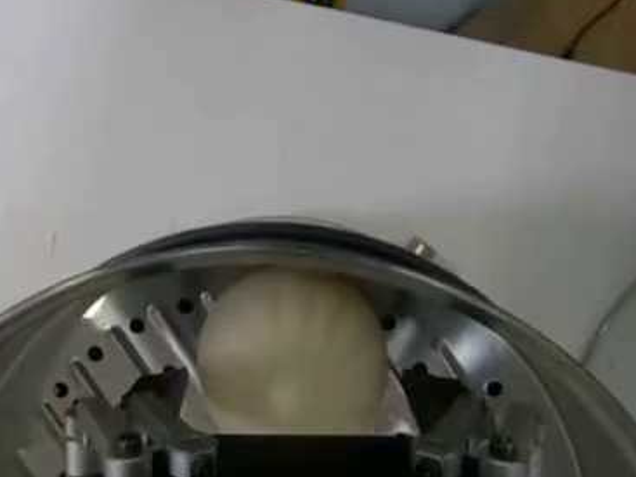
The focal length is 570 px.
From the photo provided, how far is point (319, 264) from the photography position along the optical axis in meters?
0.176

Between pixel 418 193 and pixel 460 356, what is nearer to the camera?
pixel 460 356

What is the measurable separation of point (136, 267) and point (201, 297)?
0.167 feet

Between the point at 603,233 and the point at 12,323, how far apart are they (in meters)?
0.367

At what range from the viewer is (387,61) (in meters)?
0.381

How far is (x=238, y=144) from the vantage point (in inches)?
14.95

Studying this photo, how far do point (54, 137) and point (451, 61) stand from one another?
271mm

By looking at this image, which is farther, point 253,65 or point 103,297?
point 253,65

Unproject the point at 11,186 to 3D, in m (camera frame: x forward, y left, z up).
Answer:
(0.373, 0.211, 0.036)

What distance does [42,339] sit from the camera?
22.8cm

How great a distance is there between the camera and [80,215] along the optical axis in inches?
14.87

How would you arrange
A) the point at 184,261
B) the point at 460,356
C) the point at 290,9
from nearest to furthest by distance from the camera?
the point at 184,261, the point at 460,356, the point at 290,9

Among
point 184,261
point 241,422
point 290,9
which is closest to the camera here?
point 184,261

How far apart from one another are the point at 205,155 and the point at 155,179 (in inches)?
1.50

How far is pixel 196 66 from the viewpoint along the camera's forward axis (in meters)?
0.373

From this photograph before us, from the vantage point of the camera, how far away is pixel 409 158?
0.387m

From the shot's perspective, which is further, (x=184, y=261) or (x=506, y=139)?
(x=506, y=139)

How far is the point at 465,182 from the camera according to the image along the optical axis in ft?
1.283

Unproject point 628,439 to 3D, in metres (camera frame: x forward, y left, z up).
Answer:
(0.178, -0.093, -0.061)

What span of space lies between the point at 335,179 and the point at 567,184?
0.156 meters

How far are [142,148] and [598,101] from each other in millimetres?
305

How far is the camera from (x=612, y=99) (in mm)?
392

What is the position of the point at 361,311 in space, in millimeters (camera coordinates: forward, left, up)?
(242, -18, -31)
